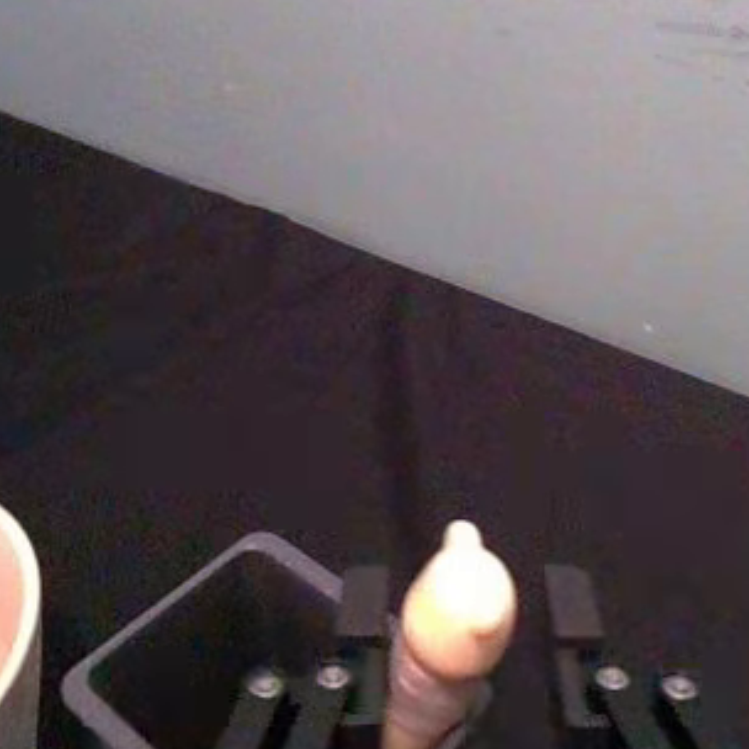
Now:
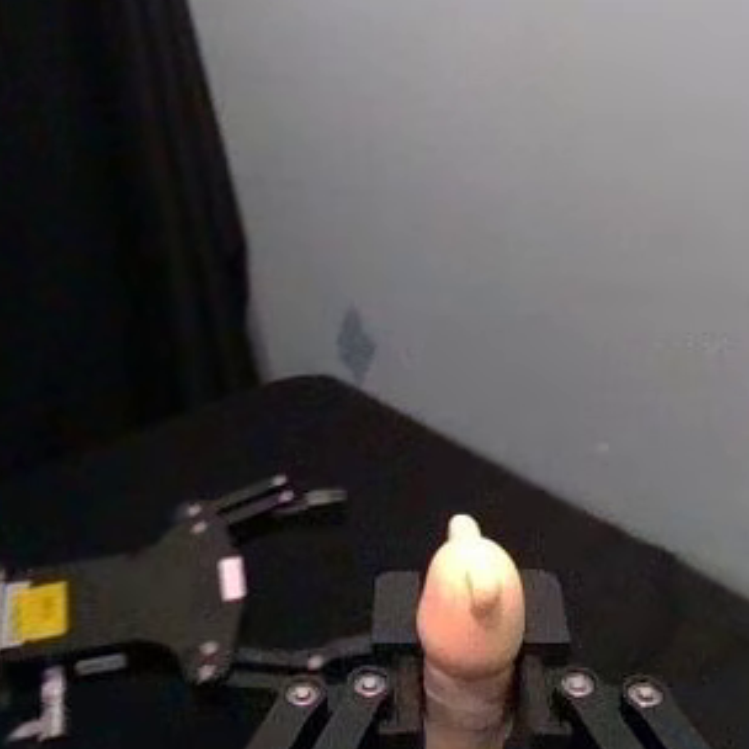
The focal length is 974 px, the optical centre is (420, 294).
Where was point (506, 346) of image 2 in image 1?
[105, 17]
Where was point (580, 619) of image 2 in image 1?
[176, 272]
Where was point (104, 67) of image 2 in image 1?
out of view
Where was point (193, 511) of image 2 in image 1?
out of view
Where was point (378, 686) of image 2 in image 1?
on the gripper
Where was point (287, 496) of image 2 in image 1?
out of view
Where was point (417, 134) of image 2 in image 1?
out of view
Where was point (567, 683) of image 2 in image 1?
on the gripper
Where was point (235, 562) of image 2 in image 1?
out of view
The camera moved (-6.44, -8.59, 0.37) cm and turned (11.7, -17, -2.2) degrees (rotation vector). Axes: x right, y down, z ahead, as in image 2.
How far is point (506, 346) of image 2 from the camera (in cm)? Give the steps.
Same point in image 1: (105, 17)
Lens distortion: small
With the camera's turn undone = (105, 17) rotated by (-11.7, 17, 2.2) degrees = (417, 226)
Shift in y = 226 − 346 = -120 px
Pixels from centre = 226 − 294 = -68 px
Depth = (focal length × move down − pixels from centre × move ahead) ÷ shift = (974 × (-8.59) − (-68) × 0.37) ÷ (-120) = (-8366.66 − (-25.16)) ÷ (-120) = -8341.5 ÷ (-120) = 69.5 cm
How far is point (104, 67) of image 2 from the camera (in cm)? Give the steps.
Same point in image 1: out of view, so can't triangulate
Depth by eye ≈ 95.9 cm
